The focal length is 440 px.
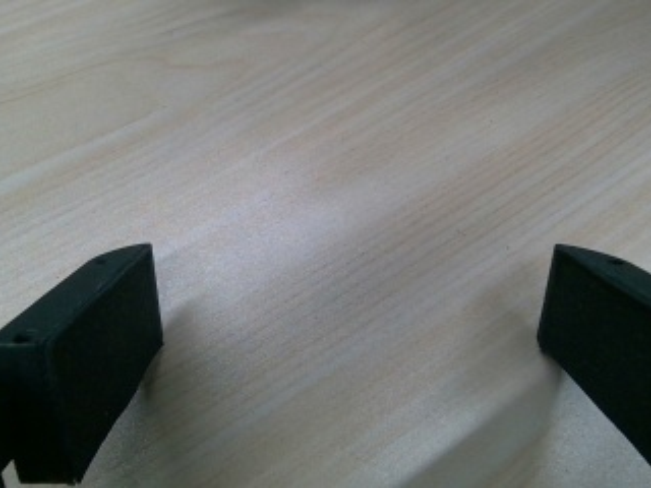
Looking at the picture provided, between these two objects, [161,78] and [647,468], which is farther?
[161,78]

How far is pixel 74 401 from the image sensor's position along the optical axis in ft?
0.223

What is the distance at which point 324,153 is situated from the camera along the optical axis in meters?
0.168

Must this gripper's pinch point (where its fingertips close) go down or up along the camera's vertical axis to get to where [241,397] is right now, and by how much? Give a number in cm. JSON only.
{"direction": "down", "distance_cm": 3.8}

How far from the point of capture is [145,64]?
185 mm

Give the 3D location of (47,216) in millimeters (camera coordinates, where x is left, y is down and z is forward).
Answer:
(97, -10, 149)

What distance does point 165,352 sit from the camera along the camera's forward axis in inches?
5.13

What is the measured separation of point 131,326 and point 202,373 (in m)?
0.047

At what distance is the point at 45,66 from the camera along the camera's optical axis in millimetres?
183

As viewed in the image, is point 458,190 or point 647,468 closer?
point 647,468

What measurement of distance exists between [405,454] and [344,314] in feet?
0.141

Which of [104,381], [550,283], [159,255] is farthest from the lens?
[159,255]

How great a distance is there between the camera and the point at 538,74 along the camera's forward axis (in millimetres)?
194

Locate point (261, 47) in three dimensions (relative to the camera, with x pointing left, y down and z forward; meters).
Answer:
(0.029, -0.087, 0.194)

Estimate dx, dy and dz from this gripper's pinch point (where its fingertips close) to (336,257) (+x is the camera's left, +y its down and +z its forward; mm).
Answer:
(3, -2, 35)

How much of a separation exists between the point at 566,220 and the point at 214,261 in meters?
0.124

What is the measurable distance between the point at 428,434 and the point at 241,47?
17.0cm

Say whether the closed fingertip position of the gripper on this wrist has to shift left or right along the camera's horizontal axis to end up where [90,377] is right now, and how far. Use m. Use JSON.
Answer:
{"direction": "left", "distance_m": 0.046}

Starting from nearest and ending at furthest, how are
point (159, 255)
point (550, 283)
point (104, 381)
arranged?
point (104, 381) → point (550, 283) → point (159, 255)

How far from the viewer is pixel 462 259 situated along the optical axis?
0.150 metres

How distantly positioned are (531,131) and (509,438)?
118 millimetres

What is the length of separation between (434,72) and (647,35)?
10.8cm

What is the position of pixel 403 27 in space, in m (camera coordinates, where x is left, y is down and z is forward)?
(-0.036, -0.101, 0.205)

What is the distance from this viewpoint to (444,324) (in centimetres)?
13.9

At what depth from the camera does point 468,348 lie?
136 mm

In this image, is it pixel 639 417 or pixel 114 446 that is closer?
pixel 639 417

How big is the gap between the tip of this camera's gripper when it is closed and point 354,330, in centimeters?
3.1
